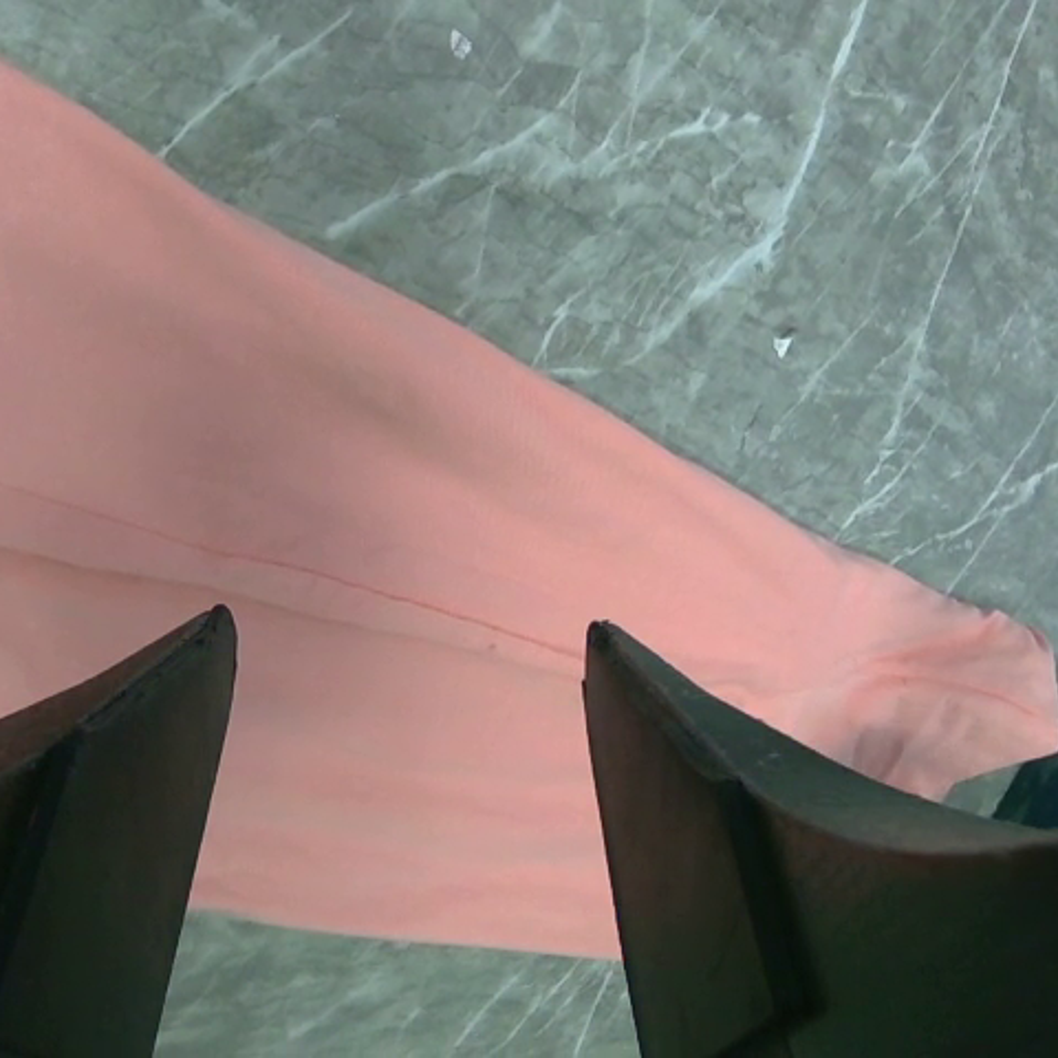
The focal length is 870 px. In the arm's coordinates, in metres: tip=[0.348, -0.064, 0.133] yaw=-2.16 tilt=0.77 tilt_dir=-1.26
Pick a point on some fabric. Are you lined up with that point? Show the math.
Fabric: pixel (60, 408)
Where the gripper would land, going straight down: (211, 486)
Error right in the picture ≈ -0.038 m
Error up in the picture ≈ 0.025 m
Picture right, in the arm's axes = (cos(yaw), sin(yaw)) = (cos(-2.16), sin(-2.16)) = (-0.556, -0.831)
Picture up, in the arm's axes = (-sin(yaw), cos(yaw)) = (0.831, -0.556)
Move = error right × picture right + error up × picture up = -0.038 × (-0.556, -0.831) + 0.025 × (0.831, -0.556) = (0.042, 0.018) m
New position = tip + move = (0.348, -0.064) + (0.042, 0.018) = (0.390, -0.046) m
Length of the move = √(0.042² + 0.018²) = 0.046 m
Lined up (within 0.02 m)? 0.046 ≥ 0.02, so no
